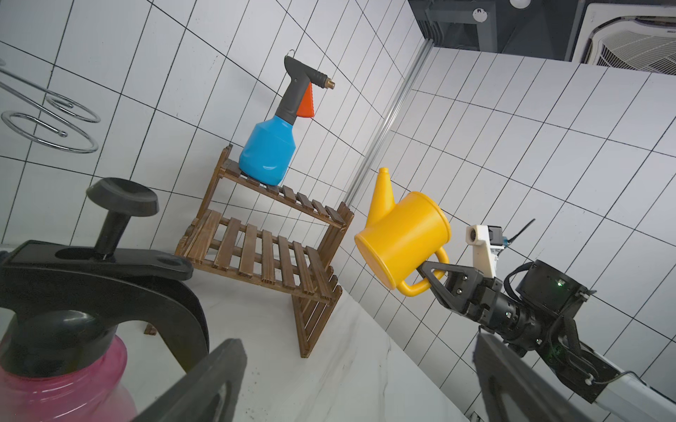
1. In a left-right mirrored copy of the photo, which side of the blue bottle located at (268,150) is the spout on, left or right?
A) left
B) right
A
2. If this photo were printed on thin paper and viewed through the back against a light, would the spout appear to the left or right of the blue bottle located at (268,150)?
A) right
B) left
B
